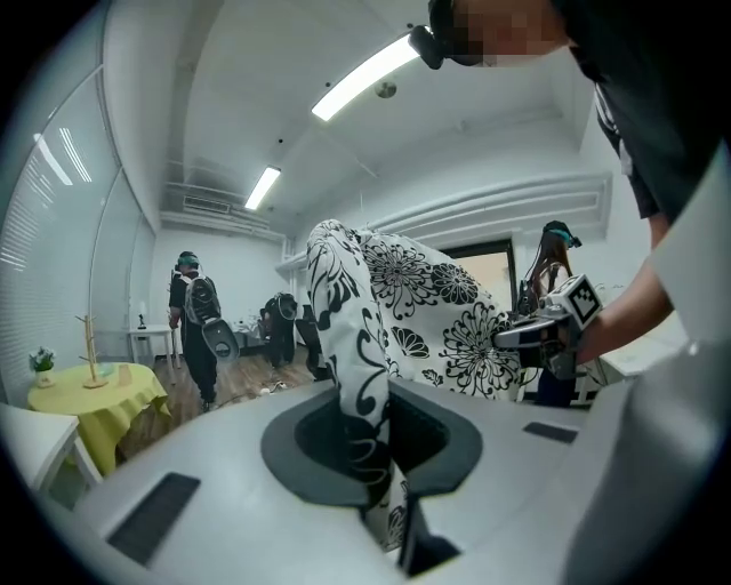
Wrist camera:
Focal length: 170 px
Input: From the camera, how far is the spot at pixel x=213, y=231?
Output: 2.99 metres
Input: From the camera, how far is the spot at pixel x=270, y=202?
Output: 3.29 metres
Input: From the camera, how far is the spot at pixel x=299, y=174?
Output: 2.63 metres
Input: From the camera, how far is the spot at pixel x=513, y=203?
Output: 1.36 metres
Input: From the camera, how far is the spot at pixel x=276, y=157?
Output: 2.18 metres
